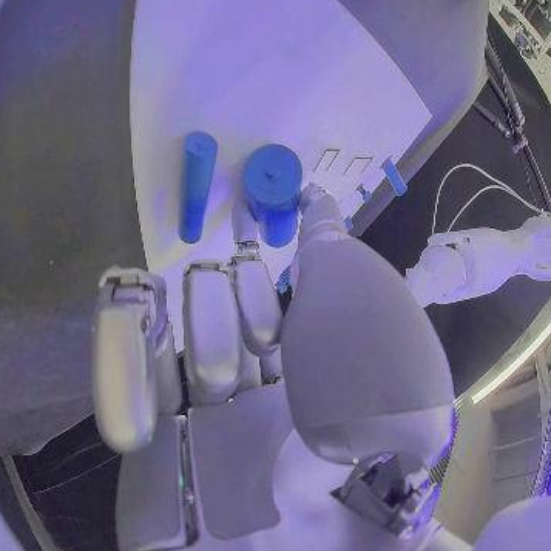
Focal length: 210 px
the surface at (460, 372) distance from lens	80.3 cm
3D distance between the surface at (449, 243) and the surface at (232, 133)	39.7 cm
the surface at (232, 133) distance to camera	8.9 cm
closer to viewer the surface at (449, 243) vs the surface at (334, 47)	the surface at (334, 47)
farther from viewpoint the surface at (229, 79) vs the surface at (295, 127)	the surface at (295, 127)
